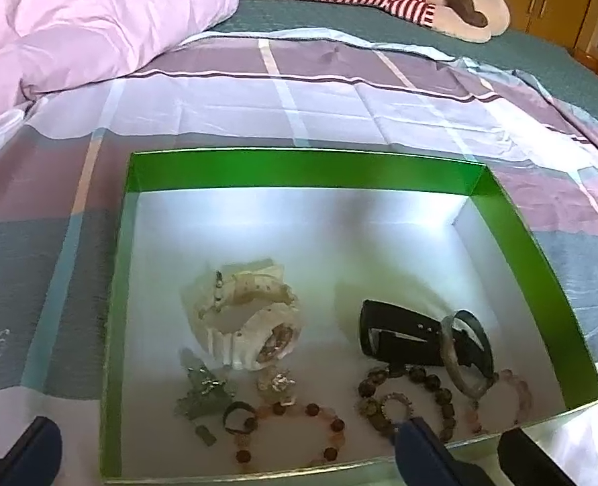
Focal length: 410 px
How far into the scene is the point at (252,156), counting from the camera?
Depth: 274 millimeters.

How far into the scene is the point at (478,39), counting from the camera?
Depth: 851 millimeters.

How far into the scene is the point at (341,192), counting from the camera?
Depth: 309 millimeters.

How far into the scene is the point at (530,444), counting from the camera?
Depth: 112 millimeters.

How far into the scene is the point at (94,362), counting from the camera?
Depth: 223 millimeters.

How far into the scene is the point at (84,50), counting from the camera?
Depth: 404 millimeters.

